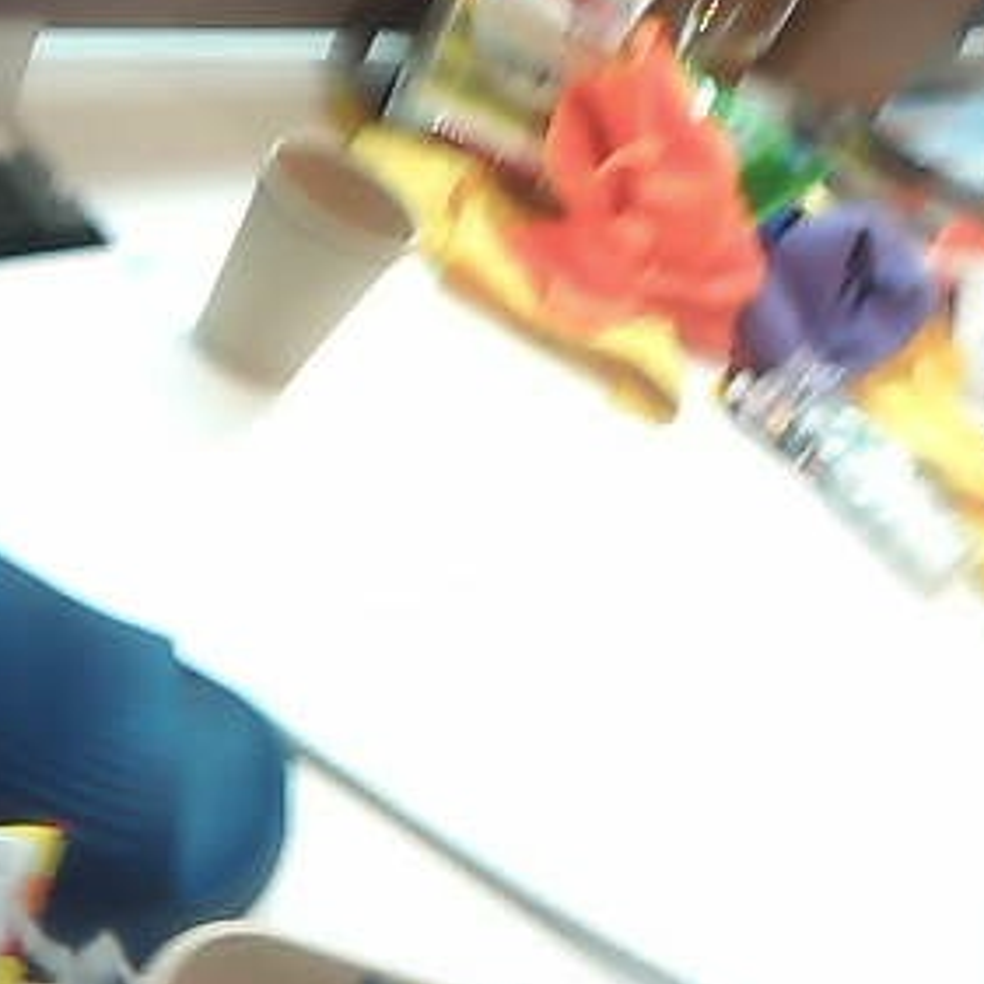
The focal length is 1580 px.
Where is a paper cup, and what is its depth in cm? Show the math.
Position in the image: (320, 236)
Edge pixels: (203, 350), (363, 169)
Size in pixels = sqrt((363 - 203)^2 + (350 - 169)^2) = 242 px
Physical size ≈ 11.1 cm
Distance from the camera = focal length * physical size / size in pixels = 1580 * 11.1 / 242 = 72.5 cm
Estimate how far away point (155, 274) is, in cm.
75.9
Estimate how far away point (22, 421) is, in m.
0.64
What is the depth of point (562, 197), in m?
0.93
